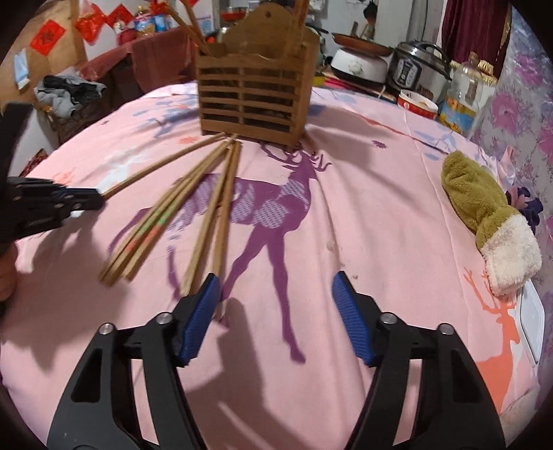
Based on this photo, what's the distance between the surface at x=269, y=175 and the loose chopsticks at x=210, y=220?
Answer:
3.2 in
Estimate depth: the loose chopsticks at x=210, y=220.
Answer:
6.7 in
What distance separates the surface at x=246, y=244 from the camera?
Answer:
6.2 in
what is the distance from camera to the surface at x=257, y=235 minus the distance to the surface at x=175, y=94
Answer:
-11.4 in
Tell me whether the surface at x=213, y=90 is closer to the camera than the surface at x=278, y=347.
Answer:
no
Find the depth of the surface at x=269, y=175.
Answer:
8.5 in
